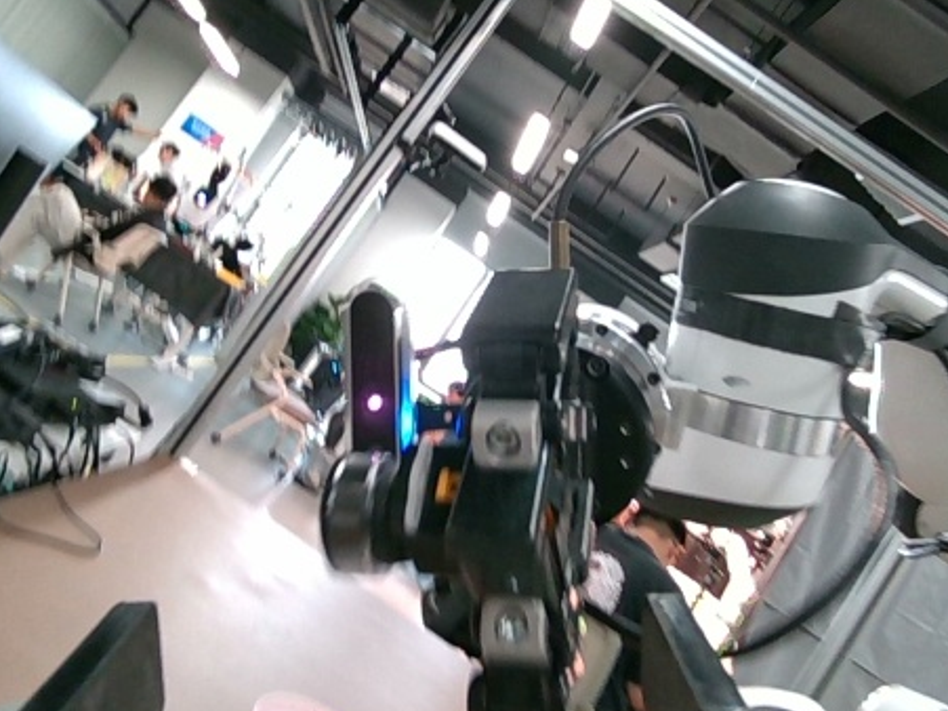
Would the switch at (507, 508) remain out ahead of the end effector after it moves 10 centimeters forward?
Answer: No
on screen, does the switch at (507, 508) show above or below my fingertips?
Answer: Above
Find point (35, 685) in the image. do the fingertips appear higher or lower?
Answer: Higher
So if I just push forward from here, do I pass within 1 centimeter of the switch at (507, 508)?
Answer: No
